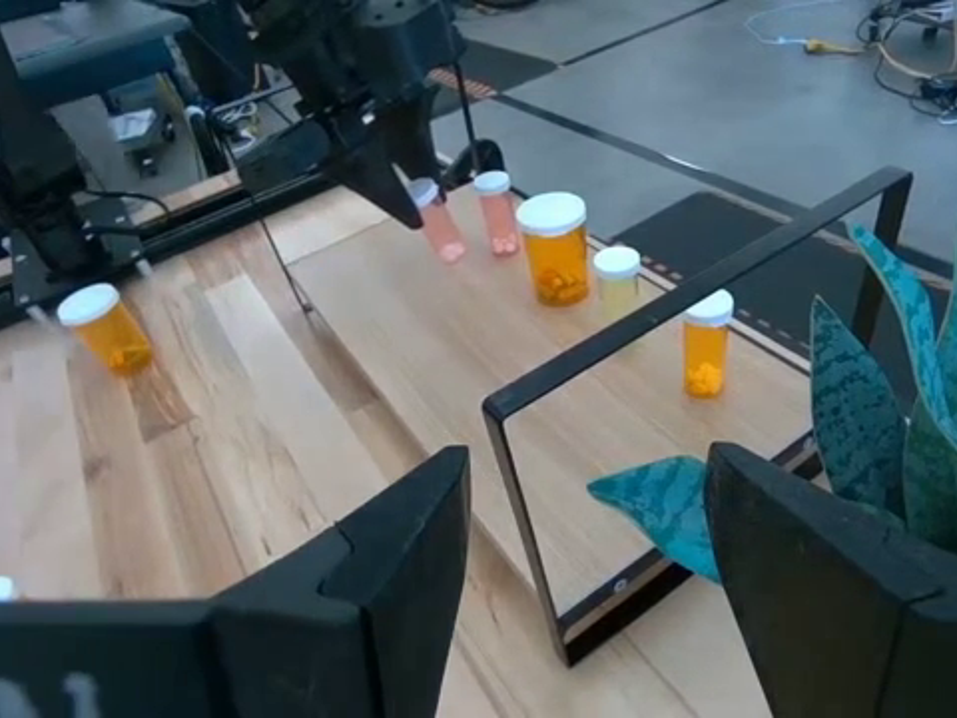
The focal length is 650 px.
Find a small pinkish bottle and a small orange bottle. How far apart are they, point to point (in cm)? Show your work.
Small pinkish bottle: pixel (439, 230), depth ≈ 47.9 cm
Small orange bottle: pixel (94, 312), depth ≈ 50.8 cm
Gap in the image plane ≈ 28.4 cm
Depth gap = 50.8 − 47.9 = 2.9 cm
Straight-line distance = √(gap in the image plane² + depth gap²) = √(28.4² + 2.9²) = 28.5 cm
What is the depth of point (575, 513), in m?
0.323
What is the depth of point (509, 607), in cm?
34.0
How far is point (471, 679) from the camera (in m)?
0.314
